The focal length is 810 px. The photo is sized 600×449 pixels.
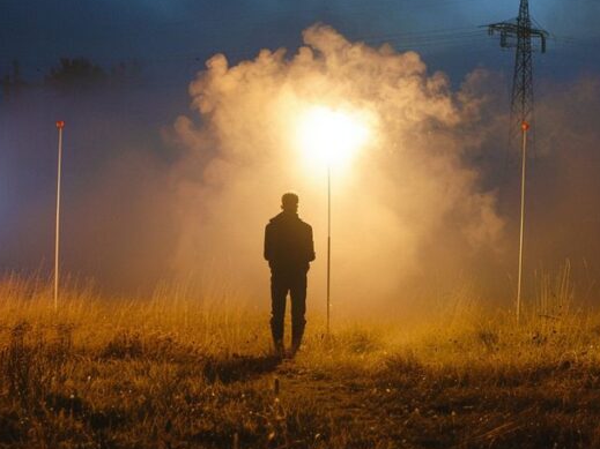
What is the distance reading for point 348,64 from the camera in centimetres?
1406

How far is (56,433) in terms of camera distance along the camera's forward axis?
5.80 meters

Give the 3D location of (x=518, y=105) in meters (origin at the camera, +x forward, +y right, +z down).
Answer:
(23.51, 6.37, -3.47)

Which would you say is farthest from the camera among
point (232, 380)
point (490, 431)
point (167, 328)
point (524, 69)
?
point (524, 69)

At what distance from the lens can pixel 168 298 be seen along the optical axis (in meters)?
13.6

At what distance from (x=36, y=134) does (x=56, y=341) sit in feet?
76.8

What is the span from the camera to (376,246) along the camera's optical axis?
16292mm

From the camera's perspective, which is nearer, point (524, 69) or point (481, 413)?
point (481, 413)

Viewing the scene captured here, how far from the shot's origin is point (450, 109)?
48.9ft

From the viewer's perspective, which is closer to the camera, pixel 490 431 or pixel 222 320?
pixel 490 431

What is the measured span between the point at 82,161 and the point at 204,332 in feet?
63.1

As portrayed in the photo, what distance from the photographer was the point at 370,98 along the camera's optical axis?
1434cm

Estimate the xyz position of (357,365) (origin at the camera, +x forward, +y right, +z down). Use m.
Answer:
(8.53, 0.61, 1.48)

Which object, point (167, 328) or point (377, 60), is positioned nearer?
point (167, 328)

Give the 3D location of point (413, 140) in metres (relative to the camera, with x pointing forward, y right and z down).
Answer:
(15.59, 2.18, -1.62)

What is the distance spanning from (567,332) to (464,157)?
956 centimetres

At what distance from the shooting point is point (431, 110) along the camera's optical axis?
14868mm

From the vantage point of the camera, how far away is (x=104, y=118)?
29986 millimetres

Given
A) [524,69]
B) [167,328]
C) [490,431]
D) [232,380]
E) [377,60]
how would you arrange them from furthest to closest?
[524,69], [377,60], [167,328], [232,380], [490,431]

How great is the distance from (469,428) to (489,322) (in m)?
5.14

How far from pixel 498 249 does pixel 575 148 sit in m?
7.98

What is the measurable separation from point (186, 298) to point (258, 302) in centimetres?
213

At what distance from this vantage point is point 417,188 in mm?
16375
